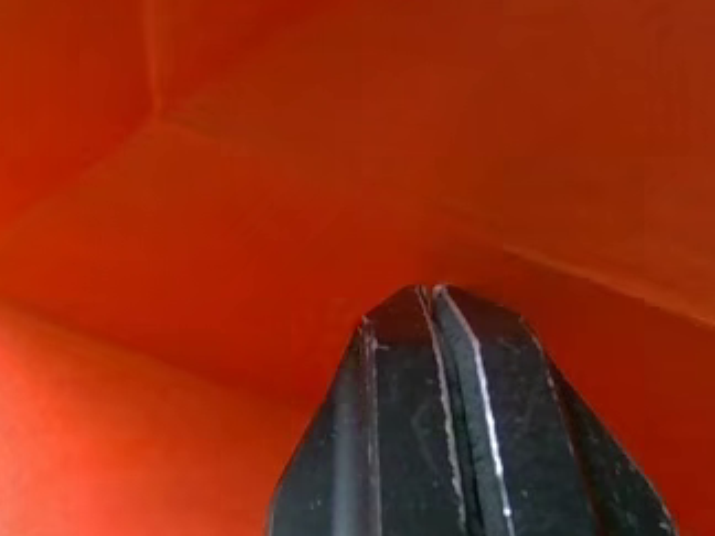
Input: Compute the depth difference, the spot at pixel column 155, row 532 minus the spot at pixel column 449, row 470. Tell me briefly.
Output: It's 0.040 m deeper.
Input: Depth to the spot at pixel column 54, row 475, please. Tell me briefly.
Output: 0.107 m.
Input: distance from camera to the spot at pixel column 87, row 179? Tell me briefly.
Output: About 0.108 m.
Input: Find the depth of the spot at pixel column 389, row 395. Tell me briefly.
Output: It's about 0.070 m away.
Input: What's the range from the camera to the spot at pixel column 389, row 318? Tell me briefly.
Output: 0.085 m from the camera.
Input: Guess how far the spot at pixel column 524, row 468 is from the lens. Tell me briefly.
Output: Its depth is about 0.064 m.
